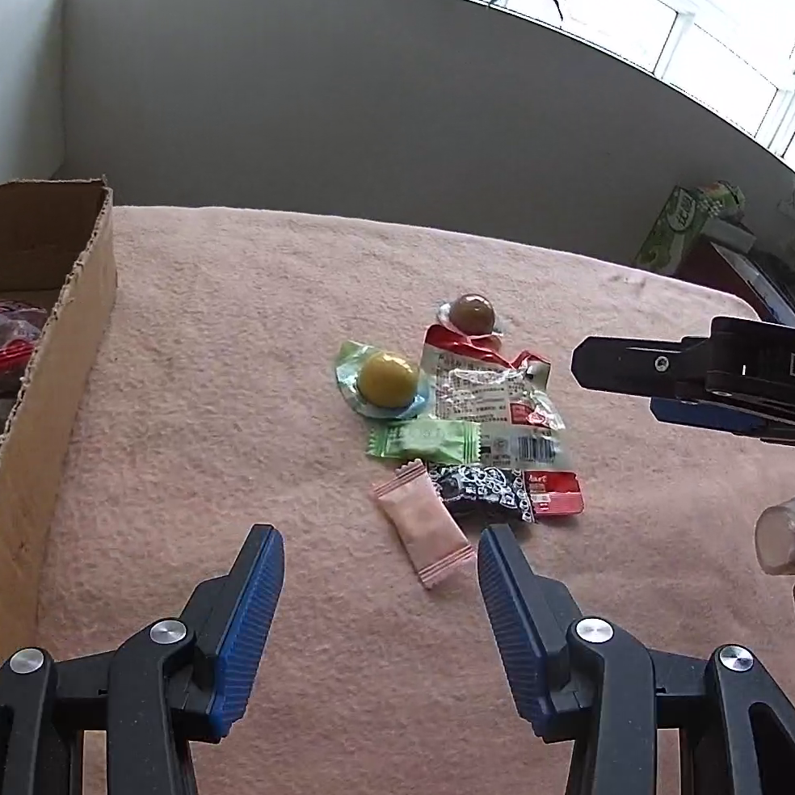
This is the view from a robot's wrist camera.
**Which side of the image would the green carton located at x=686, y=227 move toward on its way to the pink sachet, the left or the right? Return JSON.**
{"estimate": "left"}

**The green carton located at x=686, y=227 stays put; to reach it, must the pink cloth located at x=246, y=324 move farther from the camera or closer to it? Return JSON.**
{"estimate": "farther"}

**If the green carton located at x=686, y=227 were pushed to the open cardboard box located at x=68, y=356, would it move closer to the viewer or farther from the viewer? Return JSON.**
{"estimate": "closer"}

